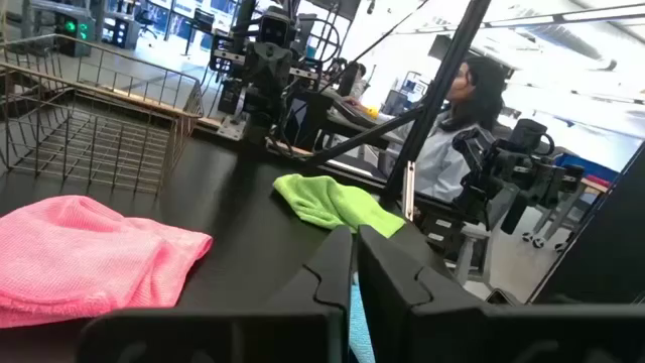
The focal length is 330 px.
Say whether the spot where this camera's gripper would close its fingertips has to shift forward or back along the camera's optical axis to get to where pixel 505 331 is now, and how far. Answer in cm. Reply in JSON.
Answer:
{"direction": "back", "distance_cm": 7.4}

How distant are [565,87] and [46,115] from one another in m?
5.557

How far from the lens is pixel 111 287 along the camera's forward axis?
0.881 feet

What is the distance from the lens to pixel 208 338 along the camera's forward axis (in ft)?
0.116

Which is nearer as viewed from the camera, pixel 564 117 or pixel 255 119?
pixel 255 119

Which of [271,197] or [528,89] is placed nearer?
[271,197]

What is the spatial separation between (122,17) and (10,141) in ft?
15.508

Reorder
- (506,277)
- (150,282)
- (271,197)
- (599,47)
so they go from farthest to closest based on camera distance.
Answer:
(599,47)
(506,277)
(271,197)
(150,282)

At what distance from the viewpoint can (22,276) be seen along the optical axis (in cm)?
24.7

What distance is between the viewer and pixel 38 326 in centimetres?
23.5

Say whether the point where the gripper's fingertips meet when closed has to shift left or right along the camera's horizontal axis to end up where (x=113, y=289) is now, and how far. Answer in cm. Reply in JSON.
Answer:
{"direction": "left", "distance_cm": 18.5}

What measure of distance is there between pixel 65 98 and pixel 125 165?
297 millimetres

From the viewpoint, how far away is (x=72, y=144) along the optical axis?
0.465 m

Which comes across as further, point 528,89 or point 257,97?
point 528,89

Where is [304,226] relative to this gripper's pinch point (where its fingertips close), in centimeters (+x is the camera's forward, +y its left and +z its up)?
(39.9, 4.2, -4.6)

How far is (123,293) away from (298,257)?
204 millimetres

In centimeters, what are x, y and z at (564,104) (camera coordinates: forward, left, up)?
(445.1, -330.7, 110.9)

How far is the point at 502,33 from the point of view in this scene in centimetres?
460.2

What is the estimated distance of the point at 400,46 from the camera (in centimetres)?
435.5

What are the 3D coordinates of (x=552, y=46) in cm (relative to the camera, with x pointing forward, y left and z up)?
(435.7, -307.6, 186.3)

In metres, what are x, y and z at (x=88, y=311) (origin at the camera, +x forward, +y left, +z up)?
(0.240, 0.177, -0.094)

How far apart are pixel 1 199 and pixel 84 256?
0.118 m

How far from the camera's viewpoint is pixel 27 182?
35.0 cm

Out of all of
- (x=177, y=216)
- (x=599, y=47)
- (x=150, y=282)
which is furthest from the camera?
(x=599, y=47)

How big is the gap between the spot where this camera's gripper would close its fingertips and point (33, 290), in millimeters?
269

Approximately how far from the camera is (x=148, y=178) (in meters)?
0.444

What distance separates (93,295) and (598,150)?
5.286m
